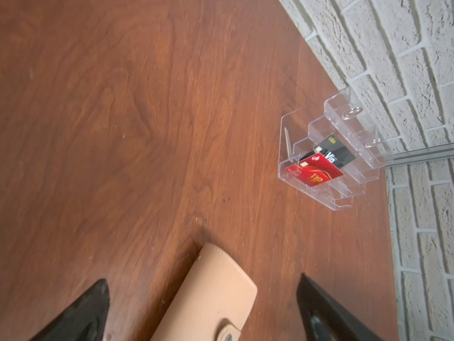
Operator question: is the red VIP card @ [316, 174] on the right of the gripper? -> yes
How far past the fingertips, in the pointing direction, is the black VIP card @ [340, 153]? -> Roughly 21.1 cm.
Teleop check — nudging the hand 35 cm forward, would it still be short of the red VIP card @ [316, 174]? -> no
